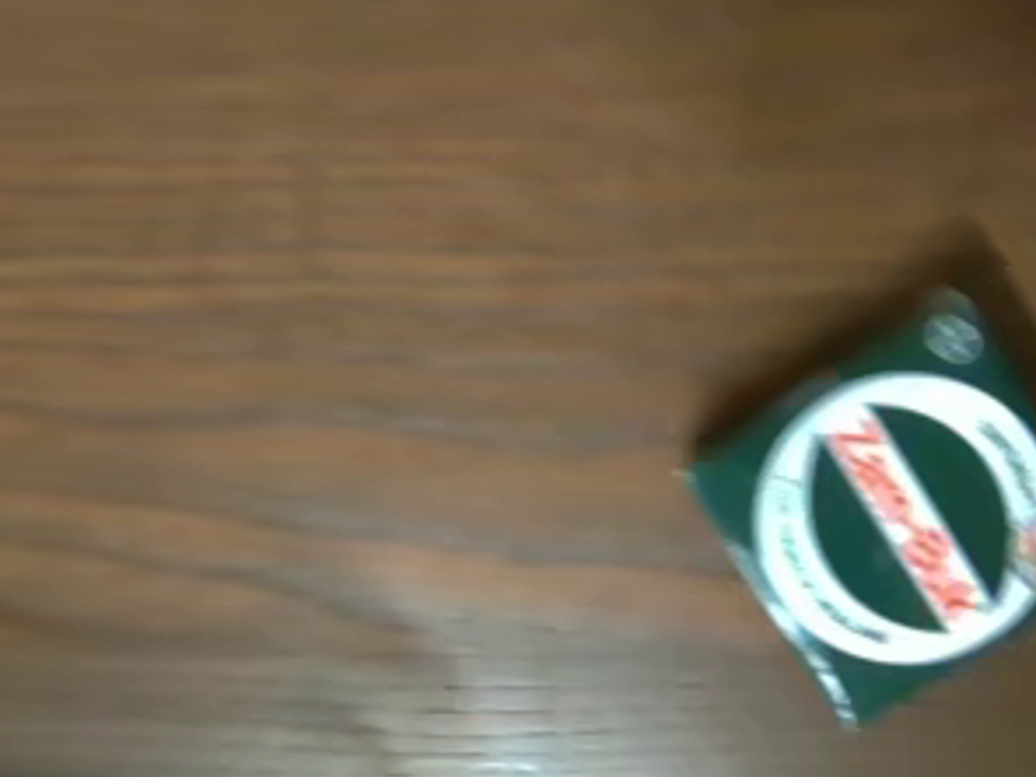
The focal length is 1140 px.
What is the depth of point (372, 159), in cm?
24.7
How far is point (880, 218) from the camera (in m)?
0.234
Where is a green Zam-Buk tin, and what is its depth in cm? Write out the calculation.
Pixel: (887, 491)
Edges: (820, 380), (994, 643)
Size in the image = √((994 − 820)² + (643 − 380)²) = 315 px
Real size ≈ 6.1 cm
Distance = focal length × real size / size in the image = 1140 × 6.1 / 315 = 22.1 cm
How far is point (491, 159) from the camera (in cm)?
24.3
